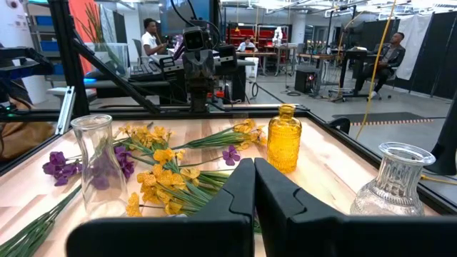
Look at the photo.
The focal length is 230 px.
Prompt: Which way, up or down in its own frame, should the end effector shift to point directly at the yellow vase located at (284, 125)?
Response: Down

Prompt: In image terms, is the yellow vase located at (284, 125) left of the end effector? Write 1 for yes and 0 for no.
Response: 0

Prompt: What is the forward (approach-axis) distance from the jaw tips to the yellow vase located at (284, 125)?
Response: Roughly 325 millimeters

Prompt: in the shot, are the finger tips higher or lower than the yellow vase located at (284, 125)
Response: Lower

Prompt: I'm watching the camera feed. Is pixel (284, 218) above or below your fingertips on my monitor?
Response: Below

